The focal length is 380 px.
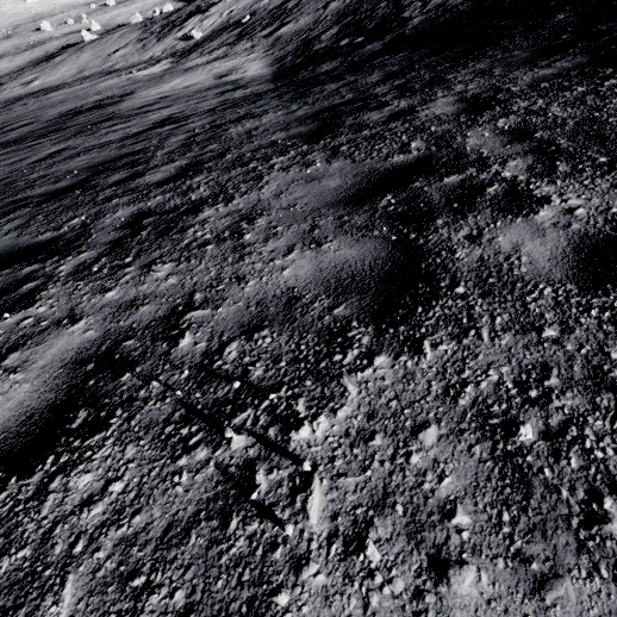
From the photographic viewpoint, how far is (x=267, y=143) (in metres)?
5.85

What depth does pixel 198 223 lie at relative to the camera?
12.4 feet

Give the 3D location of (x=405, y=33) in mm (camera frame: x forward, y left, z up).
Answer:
(13884, -3371, 9668)

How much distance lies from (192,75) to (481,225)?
19062 mm

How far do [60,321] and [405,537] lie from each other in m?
2.72

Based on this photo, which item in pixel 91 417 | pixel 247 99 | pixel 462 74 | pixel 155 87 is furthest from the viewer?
pixel 155 87

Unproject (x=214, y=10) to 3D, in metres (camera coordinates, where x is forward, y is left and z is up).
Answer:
(31.90, 7.93, 24.99)

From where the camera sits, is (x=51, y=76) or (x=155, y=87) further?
(x=51, y=76)

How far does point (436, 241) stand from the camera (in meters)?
2.78

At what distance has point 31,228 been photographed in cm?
457

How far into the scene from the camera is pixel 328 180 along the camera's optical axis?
4071 mm

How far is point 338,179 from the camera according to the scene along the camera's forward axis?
13.3 ft

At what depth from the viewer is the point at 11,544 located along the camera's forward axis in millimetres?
1476

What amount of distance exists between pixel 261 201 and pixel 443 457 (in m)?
3.10

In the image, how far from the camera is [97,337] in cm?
251

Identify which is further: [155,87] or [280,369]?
[155,87]

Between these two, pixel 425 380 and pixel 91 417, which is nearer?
pixel 425 380

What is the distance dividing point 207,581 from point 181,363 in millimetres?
1159

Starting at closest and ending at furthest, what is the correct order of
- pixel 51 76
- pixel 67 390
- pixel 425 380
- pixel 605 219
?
pixel 425 380 < pixel 67 390 < pixel 605 219 < pixel 51 76

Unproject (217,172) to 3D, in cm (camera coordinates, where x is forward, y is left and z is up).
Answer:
(505, 123, 182)

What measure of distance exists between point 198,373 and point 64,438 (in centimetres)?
74

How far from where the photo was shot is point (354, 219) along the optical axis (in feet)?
10.7

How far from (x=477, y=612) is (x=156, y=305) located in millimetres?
2425
